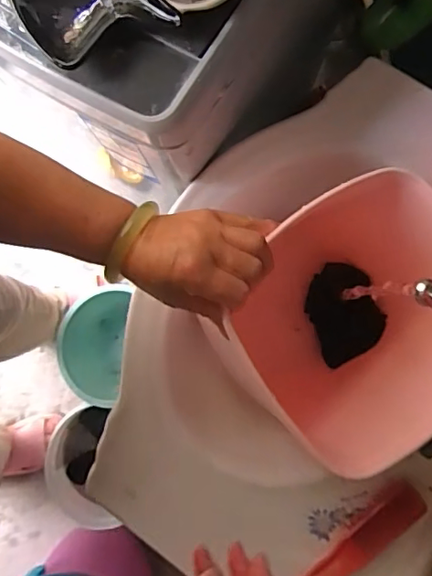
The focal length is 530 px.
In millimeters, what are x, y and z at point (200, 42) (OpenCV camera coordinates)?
(-13, -203, 400)

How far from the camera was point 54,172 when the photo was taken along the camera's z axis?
39.8 cm

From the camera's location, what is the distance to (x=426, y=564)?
23.86 inches

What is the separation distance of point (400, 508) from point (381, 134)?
1.314 ft

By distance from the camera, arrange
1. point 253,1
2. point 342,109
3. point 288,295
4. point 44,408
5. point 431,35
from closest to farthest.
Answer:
point 253,1, point 342,109, point 288,295, point 431,35, point 44,408

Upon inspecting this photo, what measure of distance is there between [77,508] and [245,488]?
0.64m

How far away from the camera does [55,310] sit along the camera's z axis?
118.4cm

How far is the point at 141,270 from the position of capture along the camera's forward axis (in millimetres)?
411

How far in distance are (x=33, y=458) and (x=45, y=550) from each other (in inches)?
7.72

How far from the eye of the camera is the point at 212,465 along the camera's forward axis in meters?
0.64

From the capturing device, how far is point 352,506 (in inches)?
24.57

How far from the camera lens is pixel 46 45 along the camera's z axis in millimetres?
384

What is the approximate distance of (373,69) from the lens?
60.3cm

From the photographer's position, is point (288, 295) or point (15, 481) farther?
point (15, 481)

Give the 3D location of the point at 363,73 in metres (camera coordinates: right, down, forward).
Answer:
(0.181, -0.264, 0.604)

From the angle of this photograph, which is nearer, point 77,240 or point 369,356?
point 77,240

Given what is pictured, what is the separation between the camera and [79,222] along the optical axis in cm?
40.5

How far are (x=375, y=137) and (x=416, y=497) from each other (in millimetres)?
386

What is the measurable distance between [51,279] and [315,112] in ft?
2.88

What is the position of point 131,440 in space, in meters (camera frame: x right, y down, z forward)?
(-0.095, 0.156, 0.641)

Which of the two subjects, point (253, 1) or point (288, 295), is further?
point (288, 295)

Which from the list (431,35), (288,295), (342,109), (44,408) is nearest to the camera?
(342,109)

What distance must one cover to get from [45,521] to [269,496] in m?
0.85
